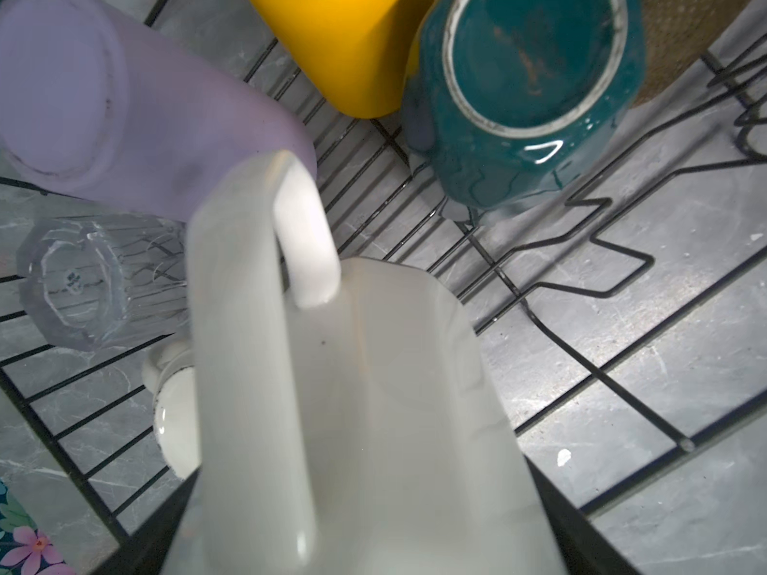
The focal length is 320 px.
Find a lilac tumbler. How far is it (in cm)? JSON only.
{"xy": [122, 124], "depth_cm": 10.3}
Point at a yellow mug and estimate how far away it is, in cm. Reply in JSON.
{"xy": [347, 36], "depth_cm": 12.9}
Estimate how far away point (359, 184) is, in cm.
24.3
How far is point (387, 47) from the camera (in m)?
0.14
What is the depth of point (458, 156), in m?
0.10
